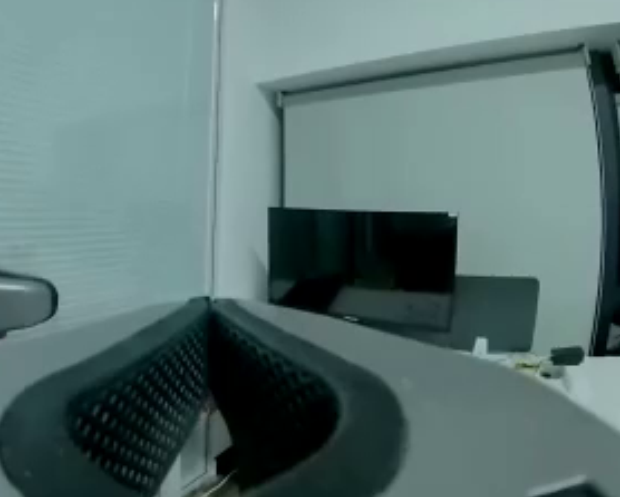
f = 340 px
Which of the spot at pixel (262,172) and the spot at pixel (333,215) is at the front, depth-wise?
spot at pixel (333,215)
Please tell me the depth of the spot at pixel (166,81) as seen from the camera. (in feet) Digits only.
3.4
Which is closest to the camera between the spot at pixel (128,268) and the spot at pixel (493,266)?
spot at pixel (128,268)
Say how far the spot at pixel (333,215) is from the spot at pixel (304,39). (in feet) Digits only.
2.7
Tell me the distance from the viewpoint to the spot at pixel (456,295). (in feet) Digits only.
4.0
Compute the depth of the spot at pixel (304,39) in camera coordinates. (in feet) Digits only.
4.4
